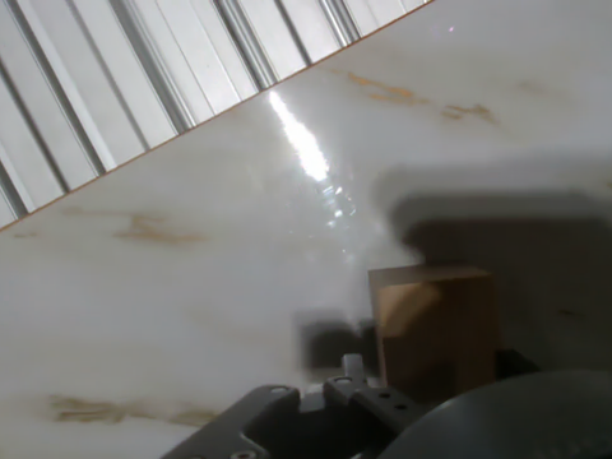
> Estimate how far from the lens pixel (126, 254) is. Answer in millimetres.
291 mm
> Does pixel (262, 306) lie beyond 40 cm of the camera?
no
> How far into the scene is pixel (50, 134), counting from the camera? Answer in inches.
11.5 in
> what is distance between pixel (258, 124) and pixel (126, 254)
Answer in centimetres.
9.2 cm
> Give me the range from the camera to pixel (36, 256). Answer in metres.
0.294 m
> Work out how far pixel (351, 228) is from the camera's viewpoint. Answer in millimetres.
283 mm
